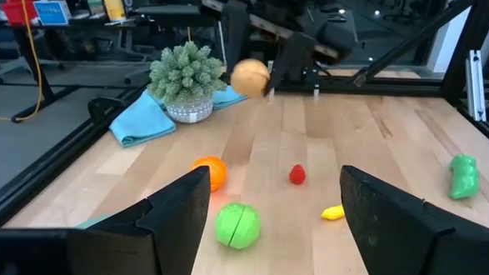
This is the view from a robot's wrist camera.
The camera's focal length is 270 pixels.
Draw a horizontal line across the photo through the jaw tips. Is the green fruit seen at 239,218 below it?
Yes.
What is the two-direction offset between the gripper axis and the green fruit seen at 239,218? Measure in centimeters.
It's 2.2 centimeters to the left and 12.9 centimeters down.
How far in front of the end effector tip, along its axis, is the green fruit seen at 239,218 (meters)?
0.142 meters from the fingertips.
